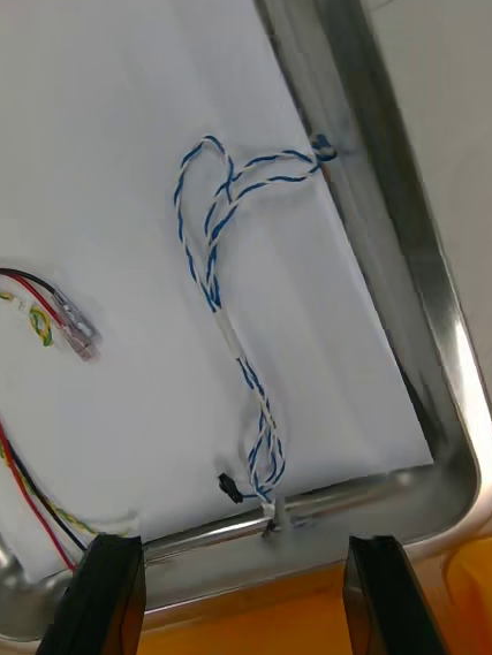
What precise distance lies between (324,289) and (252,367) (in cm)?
4.3

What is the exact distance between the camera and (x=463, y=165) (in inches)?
6.11

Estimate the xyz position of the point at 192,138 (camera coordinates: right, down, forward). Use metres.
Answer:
(-0.018, -0.065, 0.157)

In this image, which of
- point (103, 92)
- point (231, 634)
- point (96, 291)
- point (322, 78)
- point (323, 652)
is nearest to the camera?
point (322, 78)

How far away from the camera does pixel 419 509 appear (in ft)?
0.599

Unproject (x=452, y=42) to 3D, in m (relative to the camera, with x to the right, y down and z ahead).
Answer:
(0.065, -0.091, 0.143)

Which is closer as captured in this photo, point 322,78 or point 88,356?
point 322,78

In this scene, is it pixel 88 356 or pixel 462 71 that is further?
pixel 88 356

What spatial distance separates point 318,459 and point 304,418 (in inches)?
0.86

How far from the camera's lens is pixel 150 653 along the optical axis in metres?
0.239

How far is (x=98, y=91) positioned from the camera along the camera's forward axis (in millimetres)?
154

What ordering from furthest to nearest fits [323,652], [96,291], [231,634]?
1. [231,634]
2. [323,652]
3. [96,291]

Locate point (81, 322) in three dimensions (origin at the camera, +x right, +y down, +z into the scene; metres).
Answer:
(-0.067, -0.002, 0.184)

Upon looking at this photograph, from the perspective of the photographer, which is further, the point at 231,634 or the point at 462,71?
the point at 231,634

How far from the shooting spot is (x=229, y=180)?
6.32 inches

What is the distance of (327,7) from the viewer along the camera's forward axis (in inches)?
4.56

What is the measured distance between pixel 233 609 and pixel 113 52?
0.838 ft

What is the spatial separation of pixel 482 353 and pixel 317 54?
126 mm

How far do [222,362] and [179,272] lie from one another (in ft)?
0.133

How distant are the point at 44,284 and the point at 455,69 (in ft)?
0.542

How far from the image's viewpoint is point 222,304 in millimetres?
177

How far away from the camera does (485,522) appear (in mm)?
170

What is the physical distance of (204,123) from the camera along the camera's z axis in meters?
0.155
